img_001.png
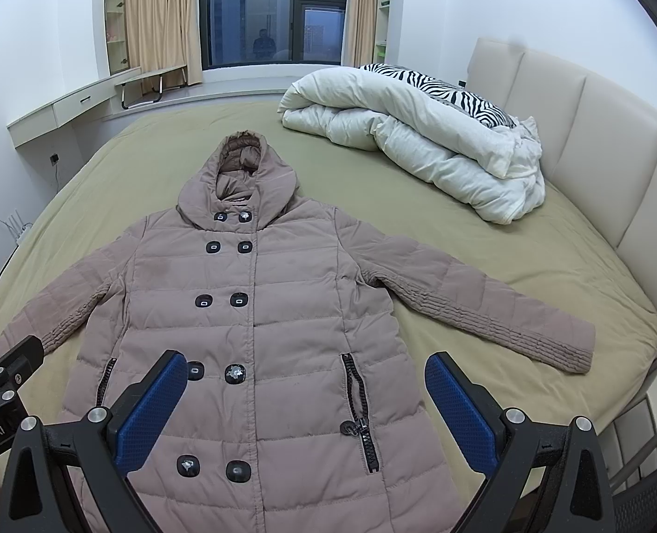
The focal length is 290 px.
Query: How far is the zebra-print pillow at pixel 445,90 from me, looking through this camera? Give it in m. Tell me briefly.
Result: I'd estimate 0.710 meters.
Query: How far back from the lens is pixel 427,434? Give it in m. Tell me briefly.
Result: I'd estimate 0.268 meters.
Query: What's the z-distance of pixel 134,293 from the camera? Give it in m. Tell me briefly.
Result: Depth: 0.354 meters.
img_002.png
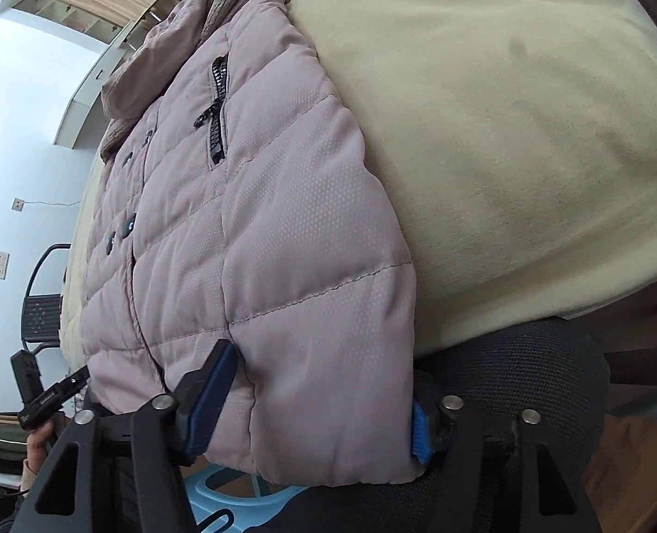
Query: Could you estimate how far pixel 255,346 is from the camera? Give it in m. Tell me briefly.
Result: 0.117 meters or so.
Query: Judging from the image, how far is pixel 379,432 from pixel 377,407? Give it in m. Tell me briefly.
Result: ~0.010 meters
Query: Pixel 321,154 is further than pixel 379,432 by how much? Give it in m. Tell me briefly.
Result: That's about 0.027 meters.
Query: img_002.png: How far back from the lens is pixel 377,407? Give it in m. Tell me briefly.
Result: Close to 0.085 meters.
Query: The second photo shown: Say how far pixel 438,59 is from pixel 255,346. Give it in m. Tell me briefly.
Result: I get 0.168 meters.
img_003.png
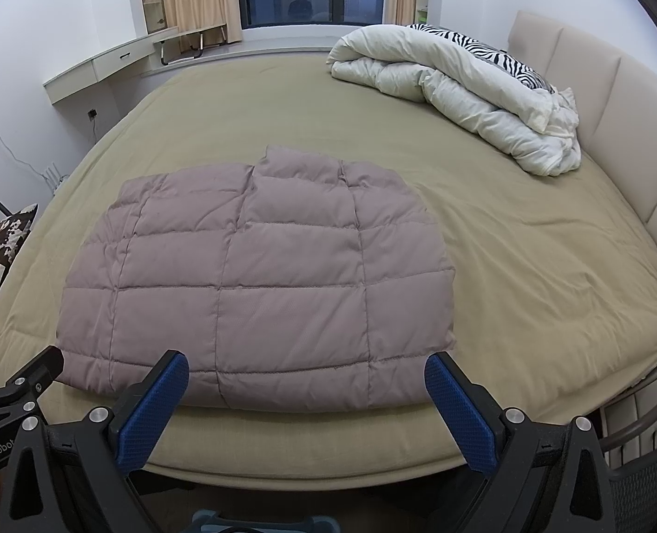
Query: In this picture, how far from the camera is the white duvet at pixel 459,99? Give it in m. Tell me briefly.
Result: I'd estimate 0.657 meters.
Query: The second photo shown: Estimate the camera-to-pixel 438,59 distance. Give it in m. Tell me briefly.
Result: Around 0.111 meters.
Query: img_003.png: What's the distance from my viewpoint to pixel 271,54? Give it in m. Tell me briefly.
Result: Roughly 1.598 meters from the viewpoint.
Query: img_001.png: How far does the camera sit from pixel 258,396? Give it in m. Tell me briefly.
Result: About 0.282 meters from the camera.
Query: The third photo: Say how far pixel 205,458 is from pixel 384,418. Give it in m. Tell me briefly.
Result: Estimated: 0.167 meters.
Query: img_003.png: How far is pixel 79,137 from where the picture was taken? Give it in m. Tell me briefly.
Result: 1.288 meters.
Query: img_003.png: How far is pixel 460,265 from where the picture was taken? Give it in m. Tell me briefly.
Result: About 0.336 meters from the camera.
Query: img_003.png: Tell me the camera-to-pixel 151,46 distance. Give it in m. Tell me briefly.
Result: 1.361 meters or so.
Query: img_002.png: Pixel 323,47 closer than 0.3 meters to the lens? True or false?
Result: True
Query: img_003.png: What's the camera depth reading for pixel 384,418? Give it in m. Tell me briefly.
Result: It's roughly 0.226 meters from the lens.
